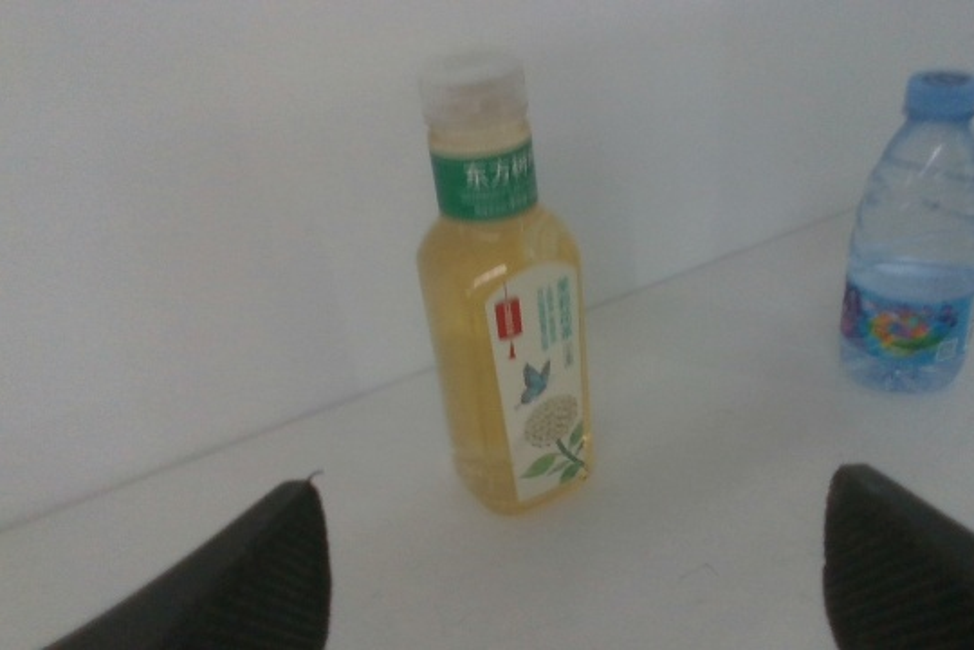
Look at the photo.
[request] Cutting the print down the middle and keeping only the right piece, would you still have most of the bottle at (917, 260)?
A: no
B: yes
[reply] B
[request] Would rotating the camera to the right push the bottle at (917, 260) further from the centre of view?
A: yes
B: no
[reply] B
